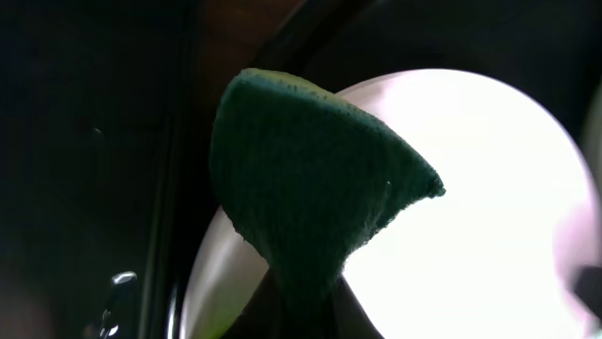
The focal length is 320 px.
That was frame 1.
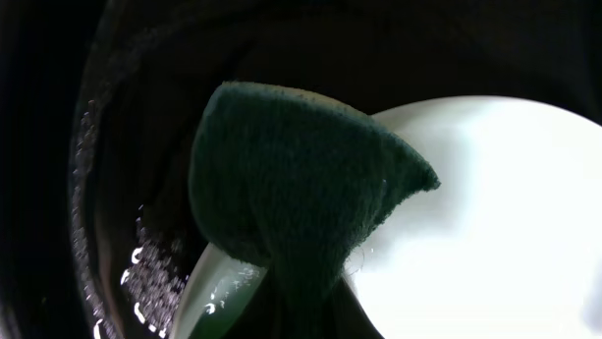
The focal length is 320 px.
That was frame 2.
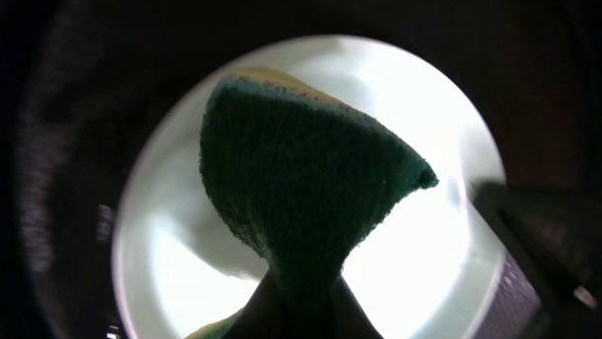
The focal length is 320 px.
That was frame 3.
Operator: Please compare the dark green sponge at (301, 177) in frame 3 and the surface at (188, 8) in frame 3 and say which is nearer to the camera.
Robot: dark green sponge at (301, 177) in frame 3
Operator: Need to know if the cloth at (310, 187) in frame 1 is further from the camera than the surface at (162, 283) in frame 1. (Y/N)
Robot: N
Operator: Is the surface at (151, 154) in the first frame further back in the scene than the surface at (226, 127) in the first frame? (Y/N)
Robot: Y
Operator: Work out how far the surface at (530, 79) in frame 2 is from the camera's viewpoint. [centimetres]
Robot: 11.0
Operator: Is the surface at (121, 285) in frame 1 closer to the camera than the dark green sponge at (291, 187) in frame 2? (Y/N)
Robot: N
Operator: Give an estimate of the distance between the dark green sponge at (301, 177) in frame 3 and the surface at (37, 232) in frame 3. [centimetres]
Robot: 12.4
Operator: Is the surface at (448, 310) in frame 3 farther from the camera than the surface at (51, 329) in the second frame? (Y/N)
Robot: Y
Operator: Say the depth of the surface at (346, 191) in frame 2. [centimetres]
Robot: 7.2
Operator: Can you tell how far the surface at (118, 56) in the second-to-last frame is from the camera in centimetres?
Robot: 9.3
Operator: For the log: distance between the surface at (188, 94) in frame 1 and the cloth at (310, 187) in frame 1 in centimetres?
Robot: 5.9
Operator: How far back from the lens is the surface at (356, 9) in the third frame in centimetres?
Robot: 15.4
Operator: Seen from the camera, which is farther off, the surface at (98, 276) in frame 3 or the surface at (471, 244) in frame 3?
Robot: surface at (471, 244) in frame 3
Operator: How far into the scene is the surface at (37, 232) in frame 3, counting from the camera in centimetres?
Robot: 12.9
